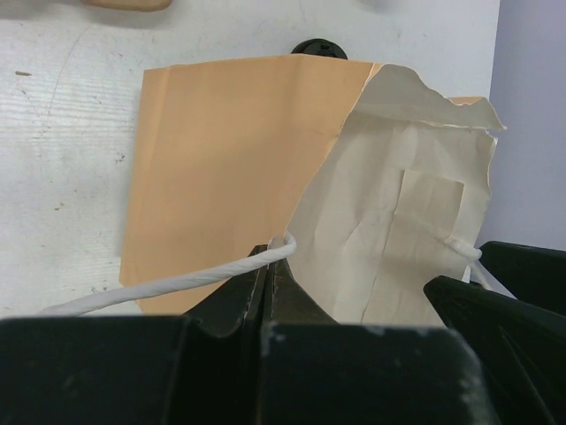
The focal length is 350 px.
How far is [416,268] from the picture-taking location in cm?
22.8

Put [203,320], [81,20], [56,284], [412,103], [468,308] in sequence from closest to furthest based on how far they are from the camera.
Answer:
[203,320] < [468,308] < [412,103] < [81,20] < [56,284]

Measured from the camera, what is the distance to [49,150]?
34.7 centimetres

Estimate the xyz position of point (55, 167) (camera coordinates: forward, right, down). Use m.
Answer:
(0.351, -0.230, -0.050)

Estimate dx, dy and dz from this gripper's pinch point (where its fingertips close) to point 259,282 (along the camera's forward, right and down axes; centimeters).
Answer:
(-4.8, -0.1, 0.2)

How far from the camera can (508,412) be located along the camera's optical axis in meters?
0.147

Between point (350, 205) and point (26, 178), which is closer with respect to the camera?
point (350, 205)

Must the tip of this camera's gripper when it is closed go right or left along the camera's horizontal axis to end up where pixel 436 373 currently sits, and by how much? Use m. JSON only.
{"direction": "right", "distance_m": 0.019}

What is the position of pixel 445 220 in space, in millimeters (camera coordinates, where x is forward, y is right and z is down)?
(212, 100, 2)

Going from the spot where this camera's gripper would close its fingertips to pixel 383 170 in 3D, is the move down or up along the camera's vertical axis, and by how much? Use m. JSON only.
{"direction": "up", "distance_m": 0.049}

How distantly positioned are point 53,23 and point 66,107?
0.254 ft

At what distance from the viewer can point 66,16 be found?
334mm

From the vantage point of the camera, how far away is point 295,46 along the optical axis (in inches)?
17.52

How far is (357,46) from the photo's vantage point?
1.600 feet

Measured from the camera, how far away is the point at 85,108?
354mm

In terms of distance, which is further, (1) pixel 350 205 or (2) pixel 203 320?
(1) pixel 350 205

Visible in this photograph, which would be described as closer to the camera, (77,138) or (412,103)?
(412,103)

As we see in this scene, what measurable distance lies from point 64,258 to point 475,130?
1.293ft

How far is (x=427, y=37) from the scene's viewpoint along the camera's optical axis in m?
0.543

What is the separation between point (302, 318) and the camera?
0.252 ft

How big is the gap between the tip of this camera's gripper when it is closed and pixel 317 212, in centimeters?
12.1

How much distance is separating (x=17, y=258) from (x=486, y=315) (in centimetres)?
41.0

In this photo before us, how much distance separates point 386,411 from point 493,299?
5.76 inches

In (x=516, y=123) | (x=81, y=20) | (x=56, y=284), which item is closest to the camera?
(x=81, y=20)

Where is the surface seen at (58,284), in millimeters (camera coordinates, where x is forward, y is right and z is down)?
(370, -239, 73)
